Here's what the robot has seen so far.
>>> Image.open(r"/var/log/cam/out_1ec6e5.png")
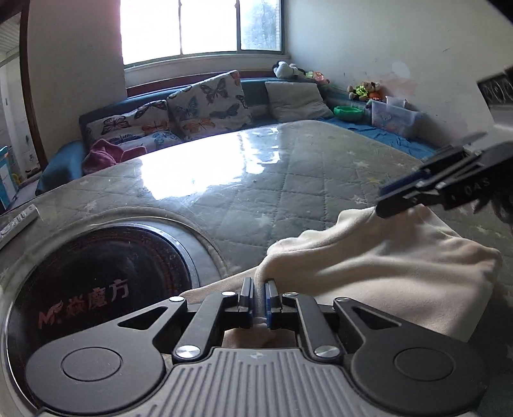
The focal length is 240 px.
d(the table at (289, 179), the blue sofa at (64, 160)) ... 119.7 centimetres
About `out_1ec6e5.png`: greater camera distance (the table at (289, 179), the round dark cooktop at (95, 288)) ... the table
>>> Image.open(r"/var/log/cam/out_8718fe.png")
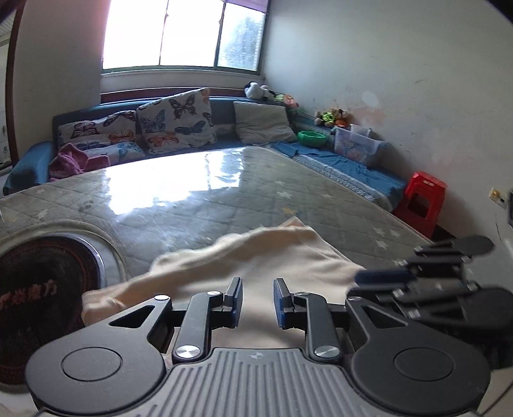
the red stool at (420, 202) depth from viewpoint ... 145.5 centimetres
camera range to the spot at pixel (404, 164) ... 171.1 centimetres
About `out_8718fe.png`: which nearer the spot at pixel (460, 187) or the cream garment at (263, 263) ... the cream garment at (263, 263)
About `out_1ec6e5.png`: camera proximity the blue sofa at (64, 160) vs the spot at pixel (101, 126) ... the blue sofa at (64, 160)
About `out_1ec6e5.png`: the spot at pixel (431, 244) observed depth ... 19.4 centimetres
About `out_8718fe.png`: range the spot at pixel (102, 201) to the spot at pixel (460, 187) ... 213.1 centimetres
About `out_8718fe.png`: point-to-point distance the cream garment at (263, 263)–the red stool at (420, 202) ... 171.2 centimetres
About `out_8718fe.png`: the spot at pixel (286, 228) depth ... 27.9 centimetres
